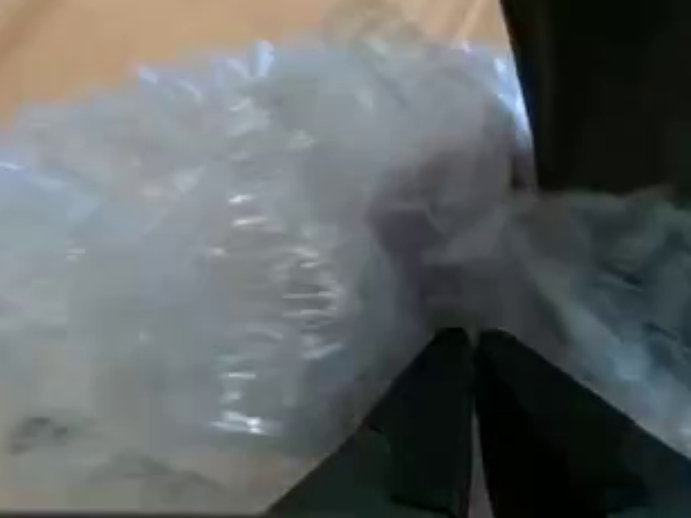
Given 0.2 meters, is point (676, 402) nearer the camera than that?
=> yes
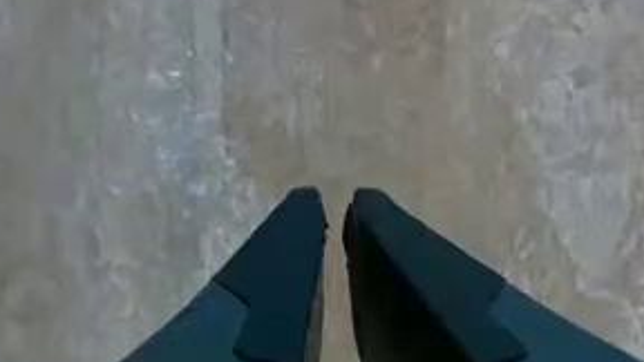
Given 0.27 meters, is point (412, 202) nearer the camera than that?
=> yes
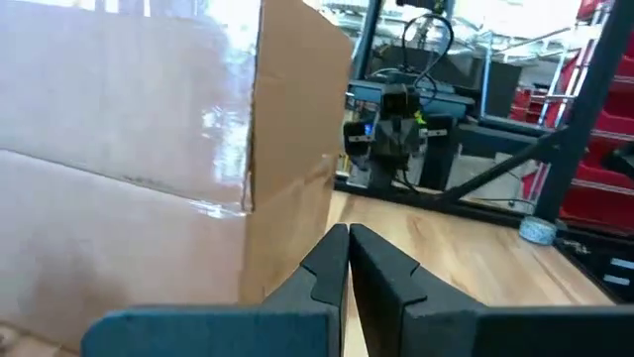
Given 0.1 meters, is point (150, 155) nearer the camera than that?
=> no
